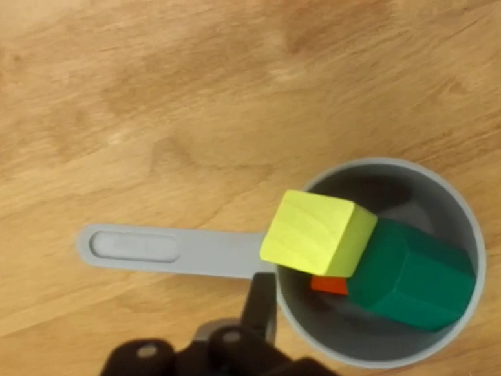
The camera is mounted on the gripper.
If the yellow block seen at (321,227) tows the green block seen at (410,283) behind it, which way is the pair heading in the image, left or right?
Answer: left
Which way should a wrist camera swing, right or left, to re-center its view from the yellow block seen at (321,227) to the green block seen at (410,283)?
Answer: right
